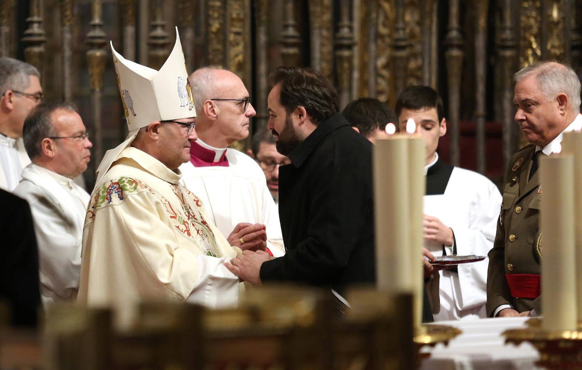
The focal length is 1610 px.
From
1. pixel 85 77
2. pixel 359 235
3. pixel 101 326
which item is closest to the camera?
pixel 101 326

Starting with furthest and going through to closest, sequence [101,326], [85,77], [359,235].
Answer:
[85,77]
[359,235]
[101,326]

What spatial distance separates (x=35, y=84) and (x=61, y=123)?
143 cm

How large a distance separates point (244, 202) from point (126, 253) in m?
2.89

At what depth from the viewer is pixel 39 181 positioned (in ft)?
28.3

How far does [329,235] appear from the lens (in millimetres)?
5855

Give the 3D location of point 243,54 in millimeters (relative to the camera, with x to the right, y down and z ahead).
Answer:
(-355, -971, 11953)

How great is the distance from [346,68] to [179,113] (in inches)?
195

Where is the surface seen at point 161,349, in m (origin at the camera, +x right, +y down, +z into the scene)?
(-0.15, 0.19, 1.90)

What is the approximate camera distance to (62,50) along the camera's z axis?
38.6 feet

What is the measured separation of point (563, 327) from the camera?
2889mm

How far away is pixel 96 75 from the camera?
11.7 meters

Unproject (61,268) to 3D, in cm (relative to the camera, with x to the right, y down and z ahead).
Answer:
(-119, 43, 830)

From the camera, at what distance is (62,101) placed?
9.74 meters

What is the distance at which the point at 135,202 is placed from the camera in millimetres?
6426

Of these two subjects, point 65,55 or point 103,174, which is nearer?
point 103,174

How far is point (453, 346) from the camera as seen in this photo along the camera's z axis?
307 centimetres

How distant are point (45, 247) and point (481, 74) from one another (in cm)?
470

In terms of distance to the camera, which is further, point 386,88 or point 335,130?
point 386,88

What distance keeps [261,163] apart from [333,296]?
5.78 m

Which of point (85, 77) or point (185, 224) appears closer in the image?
point (185, 224)

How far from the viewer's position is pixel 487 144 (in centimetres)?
1268

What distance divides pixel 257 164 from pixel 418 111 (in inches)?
41.1
